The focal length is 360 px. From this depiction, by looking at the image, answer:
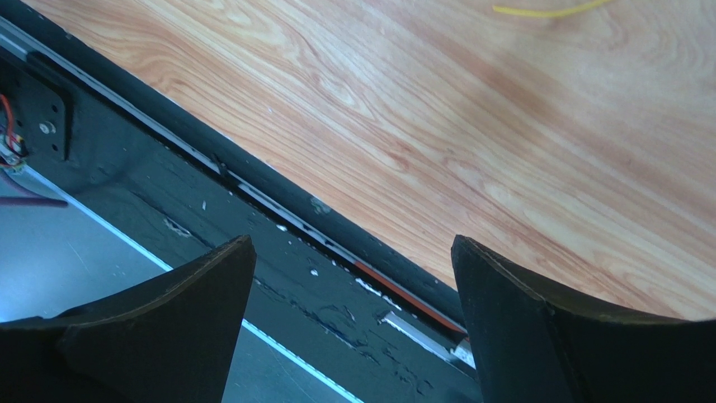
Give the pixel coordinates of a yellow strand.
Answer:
(539, 13)

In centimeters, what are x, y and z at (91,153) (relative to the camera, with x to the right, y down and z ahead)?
(-23.0, -4.1, 31.4)

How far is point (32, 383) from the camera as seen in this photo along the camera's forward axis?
0.169ft

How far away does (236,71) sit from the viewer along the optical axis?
0.772 feet

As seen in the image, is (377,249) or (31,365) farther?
(377,249)

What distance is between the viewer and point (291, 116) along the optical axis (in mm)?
236

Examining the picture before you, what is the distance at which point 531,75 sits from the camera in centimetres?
17.9

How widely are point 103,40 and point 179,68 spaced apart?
0.225 ft

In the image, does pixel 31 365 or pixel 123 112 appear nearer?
pixel 31 365

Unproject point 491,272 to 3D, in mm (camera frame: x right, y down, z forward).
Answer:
(39, 21, 102)

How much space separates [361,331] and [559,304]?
0.24 m

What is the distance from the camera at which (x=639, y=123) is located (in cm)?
17.2

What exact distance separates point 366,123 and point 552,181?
0.360ft

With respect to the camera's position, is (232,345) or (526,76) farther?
(526,76)

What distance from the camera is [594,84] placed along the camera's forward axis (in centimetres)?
17.2

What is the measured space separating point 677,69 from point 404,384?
0.27 m

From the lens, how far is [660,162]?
176mm

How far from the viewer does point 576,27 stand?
165 millimetres
